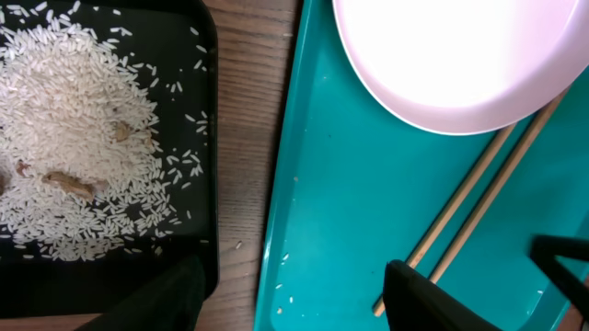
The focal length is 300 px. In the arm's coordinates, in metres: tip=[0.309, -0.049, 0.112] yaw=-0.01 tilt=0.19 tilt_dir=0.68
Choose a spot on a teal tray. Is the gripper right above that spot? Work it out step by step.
Teal tray: at (371, 173)
Where the gripper would land: (268, 158)
Offset right in the image ~ 0.075 m
Offset up in the image ~ -0.013 m
Image right, in the arm's axes = (cos(yaw), sin(yaw)) = (cos(-0.01), sin(-0.01)) = (1.000, -0.010)
Image up, in the arm's axes = (-sin(yaw), cos(yaw)) = (0.010, 1.000)
Move = offset right * image right + offset up * image up = 0.075 * (1.000, -0.010) + (-0.013) * (0.010, 1.000) = (0.075, -0.014) m
Goal = tip + move = (0.309, -0.049) + (0.075, -0.014) = (0.384, -0.063) m
Distance to move = sqrt(0.075**2 + (-0.014)**2) = 0.076 m
Lined up (within 0.02 m)? 0.076 >= 0.02, so no
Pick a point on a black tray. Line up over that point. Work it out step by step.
Black tray: at (50, 288)
Where the gripper would land: (268, 158)
Offset right in the image ~ -0.147 m
Offset up in the image ~ -0.077 m
Image right, in the arm's axes = (cos(yaw), sin(yaw)) = (cos(-0.01), sin(-0.01)) = (1.000, -0.010)
Image up, in the arm's axes = (-sin(yaw), cos(yaw)) = (0.010, 1.000)
Move = offset right * image right + offset up * image up = -0.147 * (1.000, -0.010) + (-0.077) * (0.010, 1.000) = (-0.148, -0.076) m
Goal = tip + move = (0.309, -0.049) + (-0.148, -0.076) = (0.161, -0.125) m
Distance to move = sqrt((-0.148)**2 + (-0.076)**2) = 0.166 m
Lined up already (within 0.02 m)? 0.166 >= 0.02, so no
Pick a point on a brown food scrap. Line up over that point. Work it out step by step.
Brown food scrap: at (56, 178)
Where the gripper would land: (268, 158)
Offset right in the image ~ -0.133 m
Offset up in the image ~ -0.005 m
Image right, in the arm's axes = (cos(yaw), sin(yaw)) = (cos(-0.01), sin(-0.01)) = (1.000, -0.010)
Image up, in the arm's axes = (-sin(yaw), cos(yaw)) = (0.010, 1.000)
Move = offset right * image right + offset up * image up = -0.133 * (1.000, -0.010) + (-0.005) * (0.010, 1.000) = (-0.133, -0.004) m
Goal = tip + move = (0.309, -0.049) + (-0.133, -0.004) = (0.176, -0.053) m
Distance to move = sqrt((-0.133)**2 + (-0.004)**2) = 0.133 m
Lined up already (within 0.02 m)? 0.133 >= 0.02, so no
